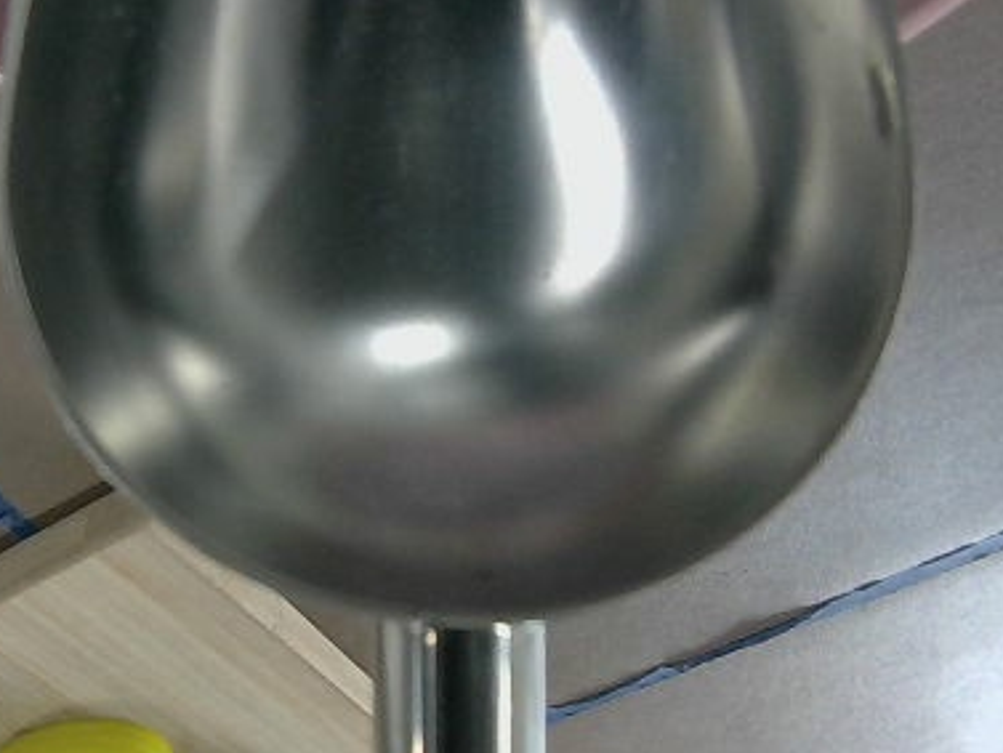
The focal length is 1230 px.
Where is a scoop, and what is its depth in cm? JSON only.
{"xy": [458, 176], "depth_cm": 9.8}
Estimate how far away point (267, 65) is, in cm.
9.8
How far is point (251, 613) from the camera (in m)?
0.36
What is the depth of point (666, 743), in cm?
47.6
